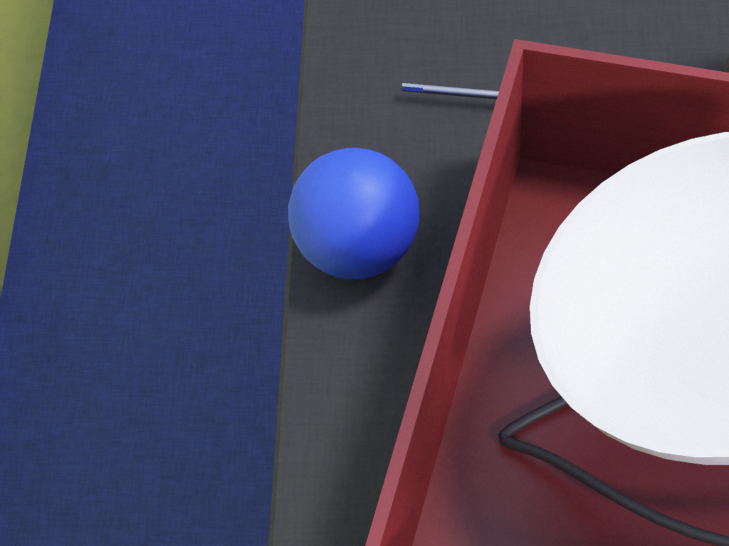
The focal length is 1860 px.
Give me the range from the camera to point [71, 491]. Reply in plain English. The camera is separated from point [71, 491] by 1.6 m.
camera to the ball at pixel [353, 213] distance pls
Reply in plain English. The z-distance from the camera to the ball at pixel [353, 213] is 0.8 m.
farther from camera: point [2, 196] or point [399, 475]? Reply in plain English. In this photo, of point [2, 196] and point [399, 475], the more distant one is point [2, 196].
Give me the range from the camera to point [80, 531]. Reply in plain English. In camera coordinates, point [80, 531] has a depth of 1.6 m.
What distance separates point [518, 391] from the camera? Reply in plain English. Measured from the camera, point [518, 391] is 0.8 m away.
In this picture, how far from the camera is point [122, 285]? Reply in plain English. The scene depth at point [122, 285] is 1.7 m.
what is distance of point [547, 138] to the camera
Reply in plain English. Point [547, 138] has a depth from the camera of 0.8 m.
